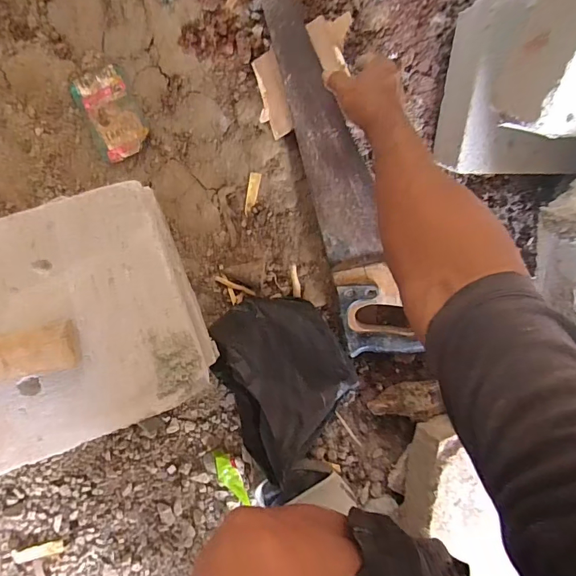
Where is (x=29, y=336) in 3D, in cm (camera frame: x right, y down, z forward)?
(-19.5, 3.7, 30.8)

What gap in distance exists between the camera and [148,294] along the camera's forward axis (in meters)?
0.354

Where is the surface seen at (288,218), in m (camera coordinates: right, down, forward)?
(-0.002, -0.099, 0.599)

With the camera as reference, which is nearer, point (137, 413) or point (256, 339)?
point (137, 413)

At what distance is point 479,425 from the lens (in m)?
0.239

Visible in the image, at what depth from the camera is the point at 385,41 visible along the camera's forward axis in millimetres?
536

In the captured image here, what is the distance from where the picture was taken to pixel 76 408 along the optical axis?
34.5 cm

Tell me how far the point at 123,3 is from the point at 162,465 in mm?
616

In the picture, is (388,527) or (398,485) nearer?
(388,527)

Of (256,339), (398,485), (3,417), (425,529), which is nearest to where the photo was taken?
(3,417)

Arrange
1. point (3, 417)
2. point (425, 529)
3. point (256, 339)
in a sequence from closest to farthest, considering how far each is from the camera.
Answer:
1. point (3, 417)
2. point (256, 339)
3. point (425, 529)

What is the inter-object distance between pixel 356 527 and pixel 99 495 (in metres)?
0.399

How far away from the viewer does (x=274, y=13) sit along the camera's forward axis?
50.1cm

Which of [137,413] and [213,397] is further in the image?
[213,397]

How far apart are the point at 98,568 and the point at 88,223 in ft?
1.641

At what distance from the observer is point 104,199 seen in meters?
0.343

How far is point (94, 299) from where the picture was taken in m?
0.344

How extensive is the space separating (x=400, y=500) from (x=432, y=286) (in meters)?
0.455

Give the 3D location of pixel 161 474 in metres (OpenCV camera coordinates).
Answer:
(-0.178, 0.261, 0.587)

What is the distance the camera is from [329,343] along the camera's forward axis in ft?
1.876

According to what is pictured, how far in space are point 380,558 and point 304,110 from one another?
470mm

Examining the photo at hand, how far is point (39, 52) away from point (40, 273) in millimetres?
363

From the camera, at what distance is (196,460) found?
1.962 ft
